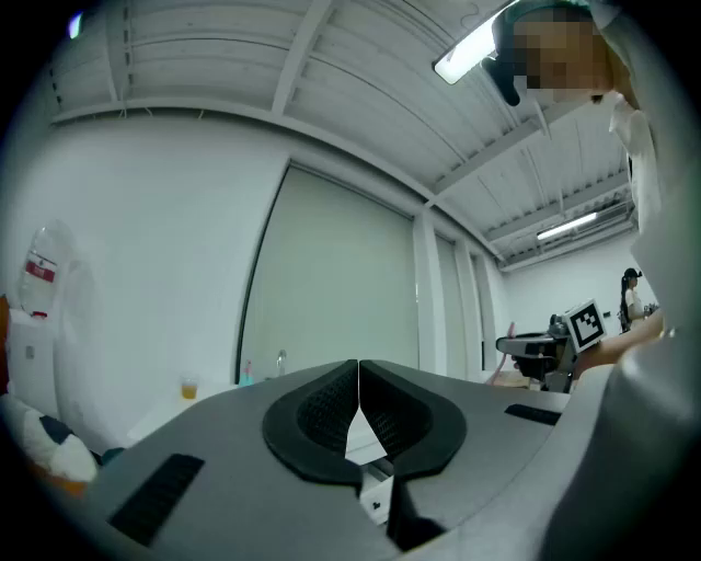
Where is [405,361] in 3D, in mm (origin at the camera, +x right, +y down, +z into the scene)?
(495, 755, 1410)

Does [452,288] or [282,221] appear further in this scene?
[452,288]

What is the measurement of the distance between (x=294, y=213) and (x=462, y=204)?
226.8cm

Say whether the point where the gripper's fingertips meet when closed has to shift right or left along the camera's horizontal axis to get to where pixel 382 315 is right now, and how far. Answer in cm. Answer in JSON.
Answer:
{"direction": "right", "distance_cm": 25.4}

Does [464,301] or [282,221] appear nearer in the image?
[282,221]

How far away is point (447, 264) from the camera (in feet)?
7.34

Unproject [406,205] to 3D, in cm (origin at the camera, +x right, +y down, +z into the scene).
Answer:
(65.5, -90.2, 184.2)

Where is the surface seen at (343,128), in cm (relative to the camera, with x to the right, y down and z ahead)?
(-8.6, -142.0, 122.7)

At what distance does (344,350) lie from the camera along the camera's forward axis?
115.0 cm

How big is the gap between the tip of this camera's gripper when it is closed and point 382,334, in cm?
133.2

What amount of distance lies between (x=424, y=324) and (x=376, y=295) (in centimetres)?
62.8

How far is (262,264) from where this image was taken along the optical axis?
101.3 cm

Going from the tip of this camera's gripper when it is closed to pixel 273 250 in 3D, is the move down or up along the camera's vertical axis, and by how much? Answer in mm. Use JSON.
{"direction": "up", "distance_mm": 260}

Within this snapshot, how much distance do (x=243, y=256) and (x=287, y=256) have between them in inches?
12.95

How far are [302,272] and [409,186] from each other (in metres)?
1.64

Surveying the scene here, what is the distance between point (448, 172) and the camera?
1596mm

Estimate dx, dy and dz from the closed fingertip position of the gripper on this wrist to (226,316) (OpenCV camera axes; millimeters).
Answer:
(-653, 131, 605)

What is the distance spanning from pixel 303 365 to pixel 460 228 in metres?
2.86

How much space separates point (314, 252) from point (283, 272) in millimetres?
289

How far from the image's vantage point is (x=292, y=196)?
4.086 feet

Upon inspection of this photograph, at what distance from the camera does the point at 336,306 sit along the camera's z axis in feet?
3.97

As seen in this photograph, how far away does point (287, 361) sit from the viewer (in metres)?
0.94

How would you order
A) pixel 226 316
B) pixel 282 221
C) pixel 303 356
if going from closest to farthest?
pixel 226 316 → pixel 303 356 → pixel 282 221

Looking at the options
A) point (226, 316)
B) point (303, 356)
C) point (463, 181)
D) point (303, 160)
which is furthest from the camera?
point (463, 181)

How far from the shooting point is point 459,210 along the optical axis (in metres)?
2.14

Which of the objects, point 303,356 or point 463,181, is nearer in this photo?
point 303,356

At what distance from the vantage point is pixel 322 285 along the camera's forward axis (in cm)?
119.4
